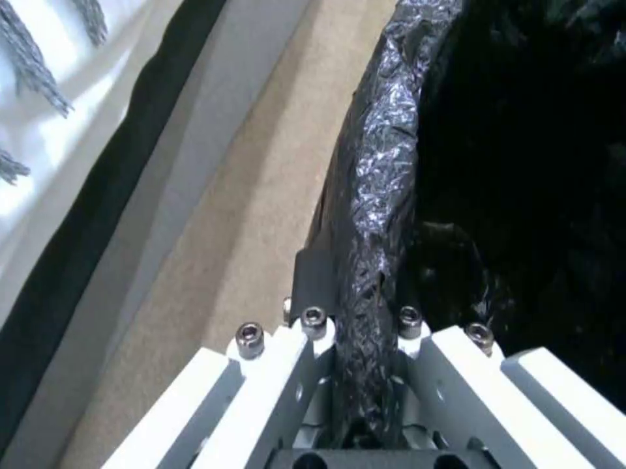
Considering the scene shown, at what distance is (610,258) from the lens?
19.1cm

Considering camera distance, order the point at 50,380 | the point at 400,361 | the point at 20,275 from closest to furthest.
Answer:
the point at 400,361
the point at 20,275
the point at 50,380

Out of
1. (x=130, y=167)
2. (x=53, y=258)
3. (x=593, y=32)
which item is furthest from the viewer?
(x=130, y=167)

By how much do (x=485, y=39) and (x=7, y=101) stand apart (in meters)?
0.269

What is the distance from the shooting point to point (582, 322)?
204 mm

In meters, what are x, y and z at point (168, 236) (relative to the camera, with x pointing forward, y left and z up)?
(0.537, 0.249, 0.002)

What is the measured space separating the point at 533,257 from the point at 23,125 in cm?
34.2

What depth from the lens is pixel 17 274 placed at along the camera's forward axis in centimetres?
23.3

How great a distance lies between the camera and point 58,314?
293 millimetres

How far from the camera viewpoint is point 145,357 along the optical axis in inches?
19.24

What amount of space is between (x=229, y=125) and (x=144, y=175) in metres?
0.193

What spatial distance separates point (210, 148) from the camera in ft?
1.879

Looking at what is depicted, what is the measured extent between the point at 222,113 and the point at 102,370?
369 mm

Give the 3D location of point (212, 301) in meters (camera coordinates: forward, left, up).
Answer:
(0.511, 0.165, -0.076)

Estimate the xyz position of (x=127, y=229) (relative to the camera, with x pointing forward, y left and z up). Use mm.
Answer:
(454, 269, 9)

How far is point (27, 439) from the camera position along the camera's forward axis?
0.398m

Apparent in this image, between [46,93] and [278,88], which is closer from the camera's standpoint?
[46,93]

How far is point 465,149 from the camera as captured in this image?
19.9cm

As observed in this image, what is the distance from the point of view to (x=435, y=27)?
0.121 metres

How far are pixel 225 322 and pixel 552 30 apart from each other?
0.459 metres

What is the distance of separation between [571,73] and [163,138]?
1.540 ft

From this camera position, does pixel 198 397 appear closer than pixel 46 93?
Yes

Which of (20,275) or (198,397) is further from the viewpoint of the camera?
(20,275)
